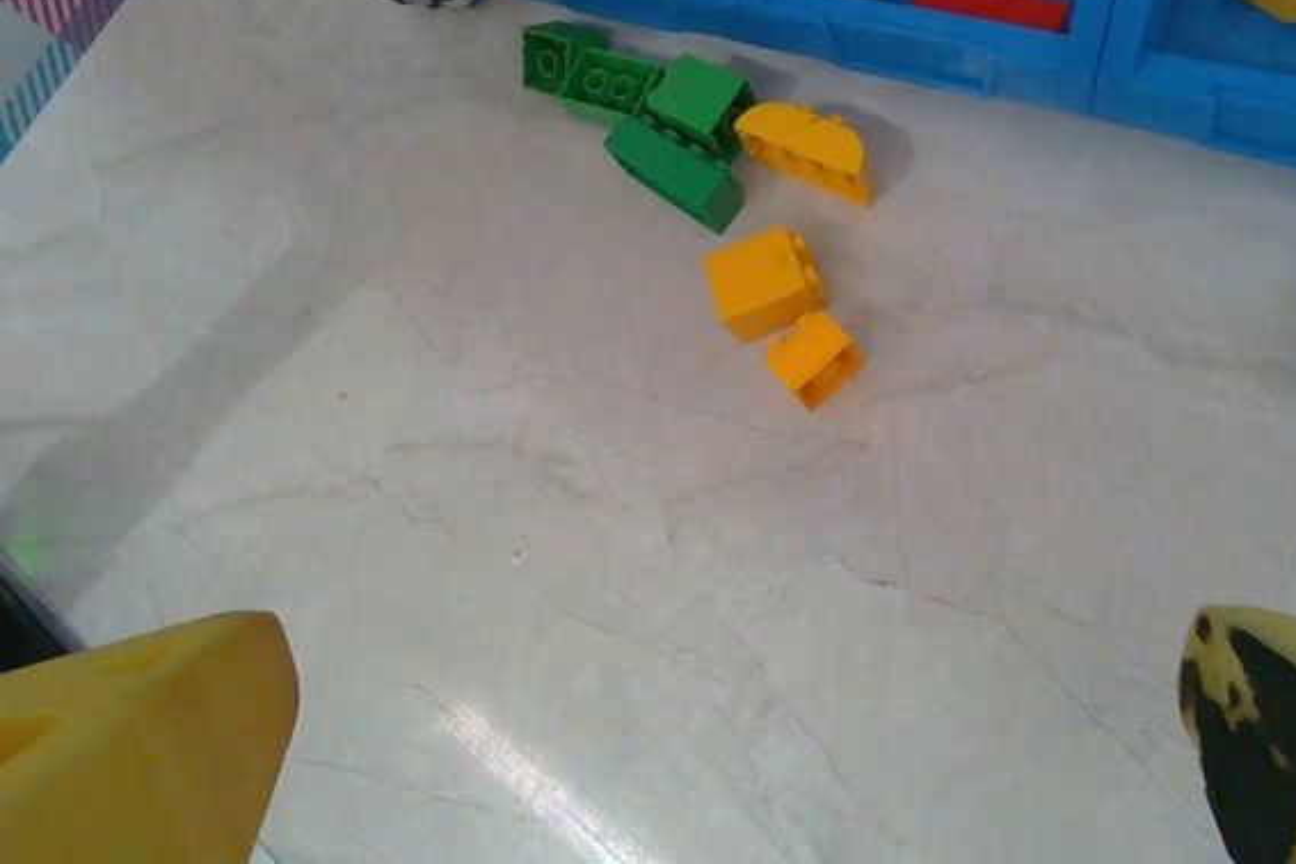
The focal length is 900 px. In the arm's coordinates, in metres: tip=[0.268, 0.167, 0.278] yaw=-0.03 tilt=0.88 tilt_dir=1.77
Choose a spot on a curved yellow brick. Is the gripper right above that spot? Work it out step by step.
Curved yellow brick: at (801, 142)
Where the gripper would land: (928, 677)
Error right in the image ~ -0.031 m
Error up in the image ~ 0.215 m
Image right, in the arm's axes = (cos(yaw), sin(yaw)) = (cos(-0.03), sin(-0.03)) = (1.000, -0.030)
Image up, in the arm's axes = (-sin(yaw), cos(yaw)) = (0.030, 1.000)
Move = error right * image right + error up * image up = -0.031 * (1.000, -0.030) + 0.215 * (0.030, 1.000) = (-0.025, 0.216) m
Goal = tip + move = (0.268, 0.167) + (-0.025, 0.216) = (0.243, 0.383) m
Length of the move = sqrt((-0.025)**2 + 0.216**2) = 0.217 m
Lined up (within 0.02 m)? 0.217 >= 0.02, so no
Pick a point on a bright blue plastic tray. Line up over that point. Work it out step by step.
Bright blue plastic tray: at (1155, 58)
Where the gripper would land: (928, 677)
Error right in the image ~ 0.106 m
Error up in the image ~ 0.207 m
Image right, in the arm's axes = (cos(yaw), sin(yaw)) = (cos(-0.03), sin(-0.03)) = (1.000, -0.030)
Image up, in the arm's axes = (-sin(yaw), cos(yaw)) = (0.030, 1.000)
Move = error right * image right + error up * image up = 0.106 * (1.000, -0.030) + 0.207 * (0.030, 1.000) = (0.112, 0.204) m
Goal = tip + move = (0.268, 0.167) + (0.112, 0.204) = (0.380, 0.371) m
Length of the move = sqrt(0.112**2 + 0.204**2) = 0.233 m
Lined up to begin with (within 0.02 m)? 0.233 >= 0.02, so no
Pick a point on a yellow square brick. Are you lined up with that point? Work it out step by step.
Yellow square brick: at (764, 275)
Where the gripper would land: (928, 677)
Error right in the image ~ -0.050 m
Error up in the image ~ 0.156 m
Image right, in the arm's axes = (cos(yaw), sin(yaw)) = (cos(-0.03), sin(-0.03)) = (1.000, -0.030)
Image up, in the arm's axes = (-sin(yaw), cos(yaw)) = (0.030, 1.000)
Move = error right * image right + error up * image up = -0.050 * (1.000, -0.030) + 0.156 * (0.030, 1.000) = (-0.045, 0.158) m
Goal = tip + move = (0.268, 0.167) + (-0.045, 0.158) = (0.223, 0.325) m
Length of the move = sqrt((-0.045)**2 + 0.158**2) = 0.164 m
Lined up (within 0.02 m)? 0.164 >= 0.02, so no
